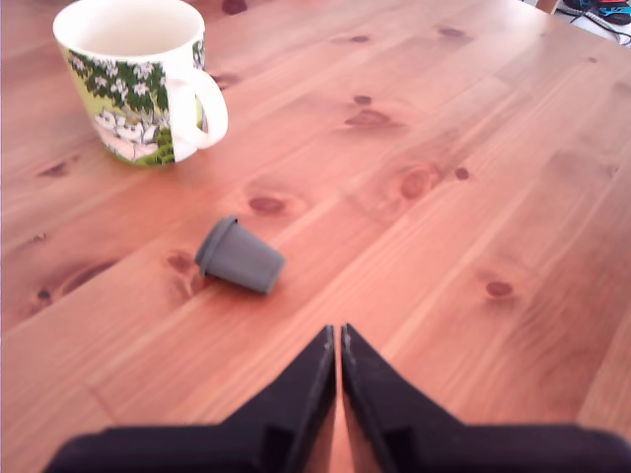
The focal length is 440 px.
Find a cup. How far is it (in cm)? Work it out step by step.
Location: (154, 69)
Endpoints: (80, 93), (203, 61)
Size in the image = √((203 − 80)² + (93 − 61)²) = 127 px
True size ≈ 7.4 cm
Distance = focal length × true size / size in the image = 440 × 7.4 / 127 = 25.6 cm
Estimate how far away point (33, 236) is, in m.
0.255
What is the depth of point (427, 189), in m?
0.318
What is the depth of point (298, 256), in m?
0.267
